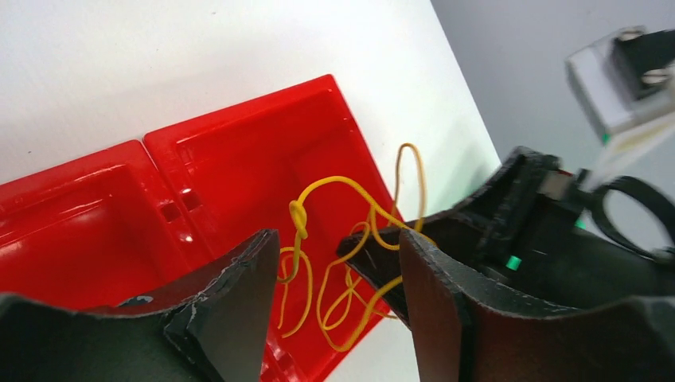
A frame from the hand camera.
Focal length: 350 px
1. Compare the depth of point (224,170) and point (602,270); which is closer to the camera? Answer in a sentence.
Comparing point (224,170) and point (602,270), the smaller distance from the camera belongs to point (602,270).
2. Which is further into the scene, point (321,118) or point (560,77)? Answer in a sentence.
Comparing point (321,118) with point (560,77), the object at greater depth is point (560,77).
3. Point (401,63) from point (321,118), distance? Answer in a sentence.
A string stretched from point (401,63) to point (321,118) would measure 8 inches.
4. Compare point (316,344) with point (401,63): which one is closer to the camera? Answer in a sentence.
Of point (316,344) and point (401,63), the one in front from the camera's view is point (316,344).
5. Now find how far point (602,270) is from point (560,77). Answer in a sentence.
Between point (560,77) and point (602,270), the distance is 15 inches.
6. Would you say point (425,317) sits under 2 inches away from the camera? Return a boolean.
false
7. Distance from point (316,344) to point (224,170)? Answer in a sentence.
The Euclidean distance from point (224,170) to point (316,344) measures 5 inches.
